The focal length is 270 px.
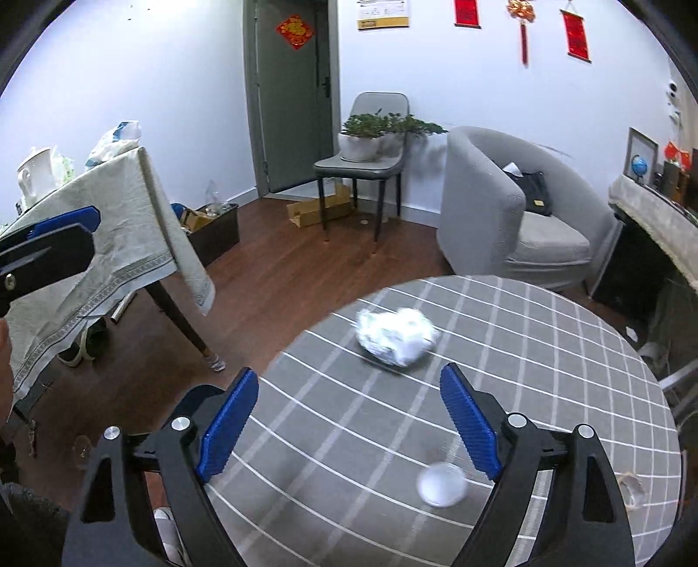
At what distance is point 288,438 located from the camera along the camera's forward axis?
0.170 meters

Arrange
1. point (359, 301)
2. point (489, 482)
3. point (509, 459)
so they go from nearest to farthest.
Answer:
point (509, 459)
point (489, 482)
point (359, 301)

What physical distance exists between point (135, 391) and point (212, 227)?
0.934 m

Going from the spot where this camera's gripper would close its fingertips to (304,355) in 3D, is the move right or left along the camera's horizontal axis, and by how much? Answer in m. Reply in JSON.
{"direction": "left", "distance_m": 0.039}

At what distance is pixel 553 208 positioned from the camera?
940 mm

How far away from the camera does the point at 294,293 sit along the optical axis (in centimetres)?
112.7

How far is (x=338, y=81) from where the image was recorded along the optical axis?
1302mm

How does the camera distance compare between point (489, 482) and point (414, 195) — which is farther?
point (414, 195)

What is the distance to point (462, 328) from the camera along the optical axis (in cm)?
24.9

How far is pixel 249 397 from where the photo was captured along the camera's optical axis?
100mm

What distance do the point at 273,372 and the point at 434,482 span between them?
155 mm

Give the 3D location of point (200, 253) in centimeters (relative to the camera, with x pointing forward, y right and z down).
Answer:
(127.0, -79.4, -22.0)

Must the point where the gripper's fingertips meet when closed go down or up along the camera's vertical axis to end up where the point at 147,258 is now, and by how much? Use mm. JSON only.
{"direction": "up", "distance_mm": 110}

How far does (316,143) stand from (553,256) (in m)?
2.318

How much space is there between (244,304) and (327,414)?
99.4 centimetres

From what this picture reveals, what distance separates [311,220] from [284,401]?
1548 mm

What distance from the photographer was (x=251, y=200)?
2145mm

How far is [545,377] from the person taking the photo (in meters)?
0.193

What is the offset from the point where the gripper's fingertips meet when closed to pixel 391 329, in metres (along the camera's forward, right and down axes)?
(0.077, 0.032, -0.009)

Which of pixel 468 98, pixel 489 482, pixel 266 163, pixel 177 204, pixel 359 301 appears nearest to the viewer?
pixel 489 482

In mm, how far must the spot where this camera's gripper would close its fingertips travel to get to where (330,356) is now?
103

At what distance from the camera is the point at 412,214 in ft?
5.304

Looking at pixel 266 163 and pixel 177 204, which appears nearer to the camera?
pixel 177 204

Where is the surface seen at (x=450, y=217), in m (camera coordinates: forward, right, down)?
(1.011, 0.420, -0.313)

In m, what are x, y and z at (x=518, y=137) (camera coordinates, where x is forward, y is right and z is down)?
(1.025, 0.905, -0.833)

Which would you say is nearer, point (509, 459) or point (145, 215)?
point (509, 459)

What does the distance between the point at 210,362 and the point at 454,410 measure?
0.868m
